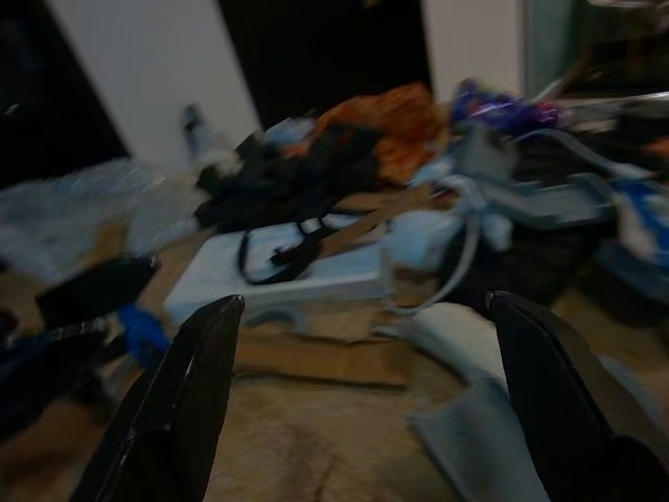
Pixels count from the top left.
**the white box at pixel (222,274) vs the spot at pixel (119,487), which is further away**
The white box at pixel (222,274) sits farther back.

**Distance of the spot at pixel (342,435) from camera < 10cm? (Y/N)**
N

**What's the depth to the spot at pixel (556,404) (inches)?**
I'd say 3.0in.

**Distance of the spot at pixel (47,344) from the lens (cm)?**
It's 21.8cm away.

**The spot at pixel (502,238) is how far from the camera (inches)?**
Estimated at 9.1in.

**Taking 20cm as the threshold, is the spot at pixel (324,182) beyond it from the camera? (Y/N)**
Y

